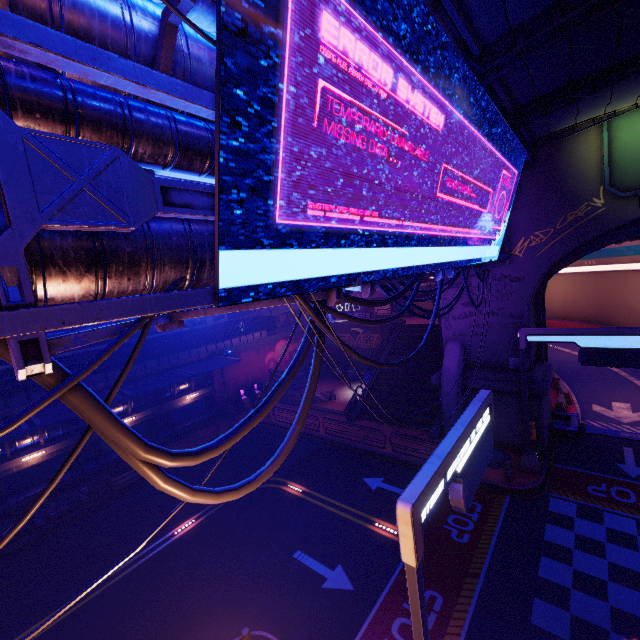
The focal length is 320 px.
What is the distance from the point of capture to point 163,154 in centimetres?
374

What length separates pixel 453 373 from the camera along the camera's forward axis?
61.9 feet

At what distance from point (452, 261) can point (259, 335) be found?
25430mm

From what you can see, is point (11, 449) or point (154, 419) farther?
point (154, 419)

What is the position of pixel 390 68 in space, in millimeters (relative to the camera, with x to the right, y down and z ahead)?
(1042, -3718, 4730)

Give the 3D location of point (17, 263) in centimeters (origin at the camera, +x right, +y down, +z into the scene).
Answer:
(-225, -42, 238)

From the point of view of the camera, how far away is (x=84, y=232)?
3.09 metres

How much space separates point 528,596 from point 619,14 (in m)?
16.1

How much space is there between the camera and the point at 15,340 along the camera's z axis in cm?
234

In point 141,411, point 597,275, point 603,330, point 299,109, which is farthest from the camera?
point 597,275

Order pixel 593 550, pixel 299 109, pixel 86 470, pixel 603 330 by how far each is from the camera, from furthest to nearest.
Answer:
1. pixel 86 470
2. pixel 603 330
3. pixel 593 550
4. pixel 299 109

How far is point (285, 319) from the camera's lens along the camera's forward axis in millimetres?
36406

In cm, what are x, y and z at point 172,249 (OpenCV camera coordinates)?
(-173, -83, 375)

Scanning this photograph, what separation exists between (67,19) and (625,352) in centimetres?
1872

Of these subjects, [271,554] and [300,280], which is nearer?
[300,280]

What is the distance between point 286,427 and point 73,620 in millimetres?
14954

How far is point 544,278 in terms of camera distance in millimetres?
18359

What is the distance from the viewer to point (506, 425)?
18234mm

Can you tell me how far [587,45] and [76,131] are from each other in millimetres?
11330

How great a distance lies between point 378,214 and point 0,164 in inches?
186

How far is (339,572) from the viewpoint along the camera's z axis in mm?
12234

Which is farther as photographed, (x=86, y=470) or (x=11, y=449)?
(x=86, y=470)

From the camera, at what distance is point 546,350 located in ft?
67.9
